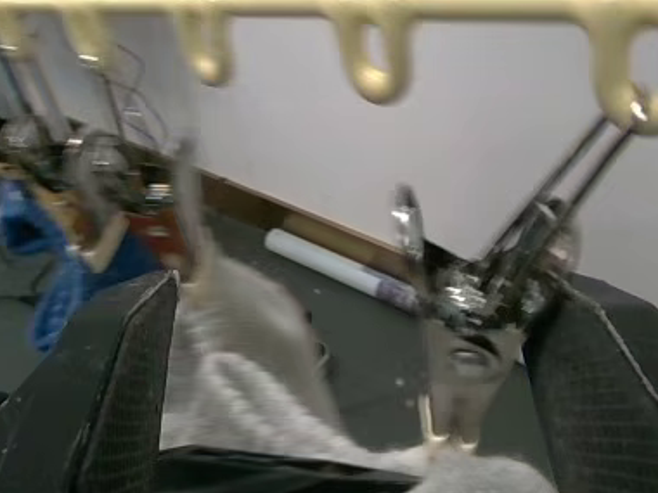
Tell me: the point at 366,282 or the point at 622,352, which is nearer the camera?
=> point at 622,352
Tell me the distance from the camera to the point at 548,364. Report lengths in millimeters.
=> 93
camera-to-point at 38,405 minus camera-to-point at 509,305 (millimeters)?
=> -32
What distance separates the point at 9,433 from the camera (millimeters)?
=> 64
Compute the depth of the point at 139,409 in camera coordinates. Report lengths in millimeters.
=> 77
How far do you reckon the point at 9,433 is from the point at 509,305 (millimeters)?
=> 68
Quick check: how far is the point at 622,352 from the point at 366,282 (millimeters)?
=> 971
